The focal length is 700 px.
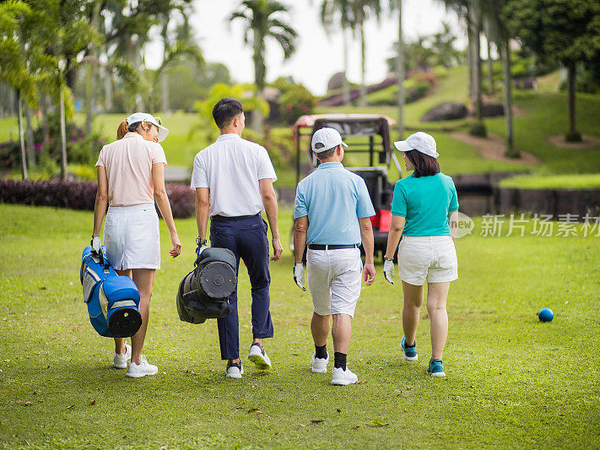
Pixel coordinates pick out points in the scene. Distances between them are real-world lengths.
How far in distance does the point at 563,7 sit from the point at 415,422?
30.0 m

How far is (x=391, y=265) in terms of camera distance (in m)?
5.17

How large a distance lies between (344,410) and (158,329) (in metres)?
3.11

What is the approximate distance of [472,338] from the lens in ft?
21.6

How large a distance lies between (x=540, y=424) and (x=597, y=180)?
19.3 m

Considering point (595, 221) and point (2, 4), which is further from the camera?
point (2, 4)

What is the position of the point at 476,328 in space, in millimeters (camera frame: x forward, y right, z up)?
(7124, 1788, -1044)

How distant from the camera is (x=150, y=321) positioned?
292 inches

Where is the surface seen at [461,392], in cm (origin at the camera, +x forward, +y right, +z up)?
(477, 109, -113)

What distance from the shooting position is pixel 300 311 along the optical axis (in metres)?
8.13

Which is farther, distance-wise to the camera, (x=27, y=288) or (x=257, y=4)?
(x=257, y=4)

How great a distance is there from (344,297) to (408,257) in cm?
58

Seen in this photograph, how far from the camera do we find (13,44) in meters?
19.5

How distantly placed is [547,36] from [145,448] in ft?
102

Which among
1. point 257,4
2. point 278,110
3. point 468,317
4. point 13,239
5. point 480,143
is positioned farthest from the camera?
point 278,110

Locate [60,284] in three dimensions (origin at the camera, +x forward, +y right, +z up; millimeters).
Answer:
(9432, -3220, -805)

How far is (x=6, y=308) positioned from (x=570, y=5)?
92.7 ft

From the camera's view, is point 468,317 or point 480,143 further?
point 480,143

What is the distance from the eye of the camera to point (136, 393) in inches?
187

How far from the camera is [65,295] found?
8.71 metres

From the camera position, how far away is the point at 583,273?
10046 mm

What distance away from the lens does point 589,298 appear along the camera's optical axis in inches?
328

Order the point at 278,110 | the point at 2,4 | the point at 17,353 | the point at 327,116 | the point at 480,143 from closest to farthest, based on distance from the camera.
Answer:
the point at 17,353, the point at 327,116, the point at 2,4, the point at 480,143, the point at 278,110
